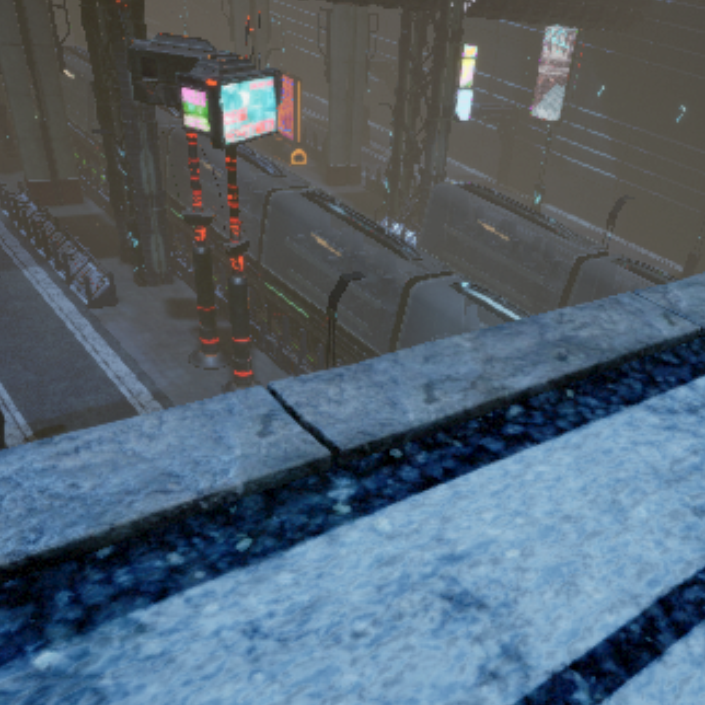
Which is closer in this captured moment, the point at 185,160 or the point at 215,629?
the point at 215,629

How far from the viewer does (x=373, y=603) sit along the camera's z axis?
1023 millimetres

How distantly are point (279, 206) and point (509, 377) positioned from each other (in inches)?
1049

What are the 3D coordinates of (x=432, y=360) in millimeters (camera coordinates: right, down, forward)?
(194, 24, 1656)

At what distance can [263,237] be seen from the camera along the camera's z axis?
93.0 ft

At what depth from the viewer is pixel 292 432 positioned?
137cm

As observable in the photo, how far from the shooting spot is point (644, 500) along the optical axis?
1.26m

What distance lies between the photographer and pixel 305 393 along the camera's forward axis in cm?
149

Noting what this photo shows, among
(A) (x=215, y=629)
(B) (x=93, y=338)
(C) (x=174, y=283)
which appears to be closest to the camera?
(A) (x=215, y=629)

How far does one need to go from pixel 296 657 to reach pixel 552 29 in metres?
49.0

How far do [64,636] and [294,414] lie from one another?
591 millimetres

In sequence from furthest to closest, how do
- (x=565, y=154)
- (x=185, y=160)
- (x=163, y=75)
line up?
(x=565, y=154) > (x=185, y=160) > (x=163, y=75)

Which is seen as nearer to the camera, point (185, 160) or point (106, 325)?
point (106, 325)

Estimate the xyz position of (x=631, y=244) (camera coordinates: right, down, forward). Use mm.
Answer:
(16827, -6415, 41587)

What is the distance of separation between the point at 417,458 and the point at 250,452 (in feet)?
1.05

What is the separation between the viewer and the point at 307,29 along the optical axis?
66391 mm

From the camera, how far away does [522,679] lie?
2.93 feet

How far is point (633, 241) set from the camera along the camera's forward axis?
41990 millimetres

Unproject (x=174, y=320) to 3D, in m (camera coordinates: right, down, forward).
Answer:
(-6.37, -0.89, 28.48)

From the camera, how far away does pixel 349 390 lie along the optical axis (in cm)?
151

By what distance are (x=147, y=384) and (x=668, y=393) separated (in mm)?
23880

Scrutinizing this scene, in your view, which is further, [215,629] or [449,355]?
[449,355]

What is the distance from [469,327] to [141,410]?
10403 millimetres
